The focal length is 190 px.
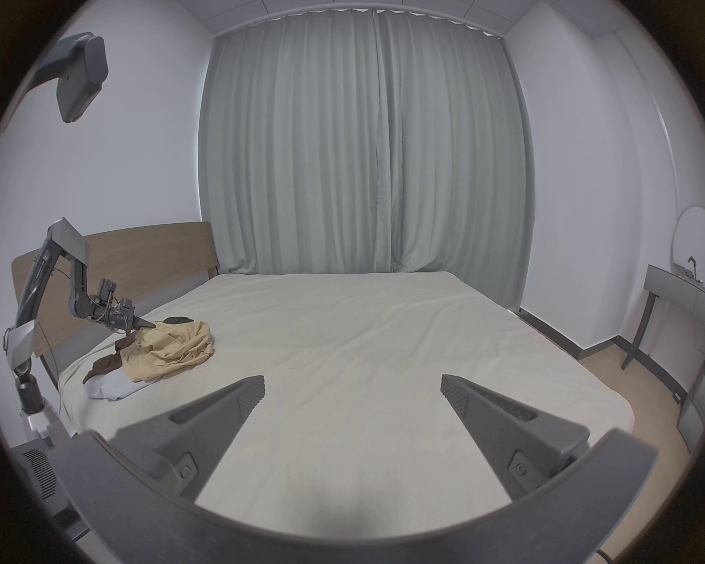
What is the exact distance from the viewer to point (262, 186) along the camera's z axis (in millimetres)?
1296

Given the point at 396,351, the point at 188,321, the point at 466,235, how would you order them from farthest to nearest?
the point at 466,235, the point at 188,321, the point at 396,351

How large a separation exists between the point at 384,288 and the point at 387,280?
15.0 centimetres

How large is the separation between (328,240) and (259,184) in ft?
2.305

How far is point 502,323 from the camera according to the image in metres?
0.662

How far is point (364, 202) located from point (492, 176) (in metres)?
1.046

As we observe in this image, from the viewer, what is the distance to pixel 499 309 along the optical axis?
2.587ft

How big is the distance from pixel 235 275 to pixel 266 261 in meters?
0.284

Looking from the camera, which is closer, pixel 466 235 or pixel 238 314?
pixel 238 314

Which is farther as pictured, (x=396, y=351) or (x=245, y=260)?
(x=245, y=260)

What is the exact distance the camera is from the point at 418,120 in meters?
1.074

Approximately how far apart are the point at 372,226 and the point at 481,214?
2.882 feet

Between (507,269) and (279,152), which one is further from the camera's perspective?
(507,269)

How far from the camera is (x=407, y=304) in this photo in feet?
2.892

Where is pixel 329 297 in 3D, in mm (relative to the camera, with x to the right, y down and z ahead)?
(-117, 79, 992)

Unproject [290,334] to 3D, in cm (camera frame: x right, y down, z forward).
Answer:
(-22.2, 18.7, 65.1)

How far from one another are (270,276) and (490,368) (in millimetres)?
1464

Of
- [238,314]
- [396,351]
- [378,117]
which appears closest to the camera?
[396,351]

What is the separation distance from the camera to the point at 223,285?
3.878 feet

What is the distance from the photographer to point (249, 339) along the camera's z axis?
610 millimetres

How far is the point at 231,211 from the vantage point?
51.93 inches

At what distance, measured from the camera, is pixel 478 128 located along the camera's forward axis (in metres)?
1.046

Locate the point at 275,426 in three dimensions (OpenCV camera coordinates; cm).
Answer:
(-15.8, 29.5, 31.7)
